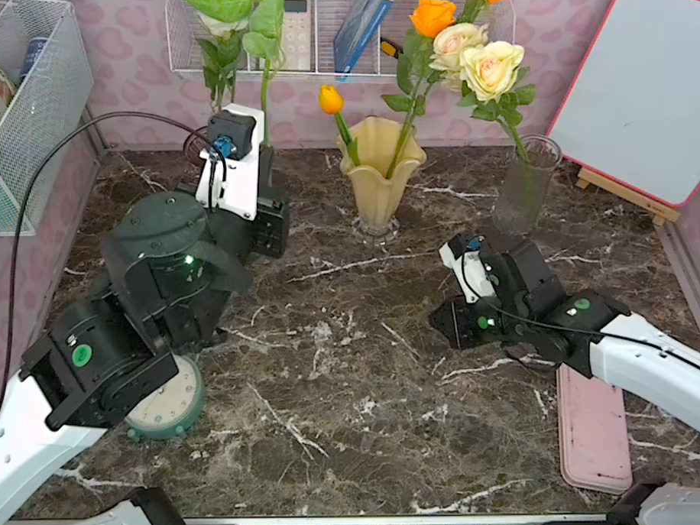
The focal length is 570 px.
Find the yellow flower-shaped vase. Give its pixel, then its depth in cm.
(376, 192), 94.0 cm
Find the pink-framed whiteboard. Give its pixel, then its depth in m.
(658, 96), 0.926 m
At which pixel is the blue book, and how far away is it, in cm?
(360, 27), 91.2 cm
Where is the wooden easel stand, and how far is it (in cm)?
(659, 213), 108.0 cm
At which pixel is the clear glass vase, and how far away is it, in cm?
(536, 155), 100.2 cm
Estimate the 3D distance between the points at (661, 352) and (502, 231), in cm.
56.0
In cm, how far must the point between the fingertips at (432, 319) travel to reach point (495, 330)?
14.4
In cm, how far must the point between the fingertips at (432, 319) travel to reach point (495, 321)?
14.8
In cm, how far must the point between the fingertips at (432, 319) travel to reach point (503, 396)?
18.5
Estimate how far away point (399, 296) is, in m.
0.997
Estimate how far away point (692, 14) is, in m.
0.913
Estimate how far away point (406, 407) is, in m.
0.876
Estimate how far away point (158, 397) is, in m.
0.860
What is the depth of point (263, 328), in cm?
96.3
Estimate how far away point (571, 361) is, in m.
0.598
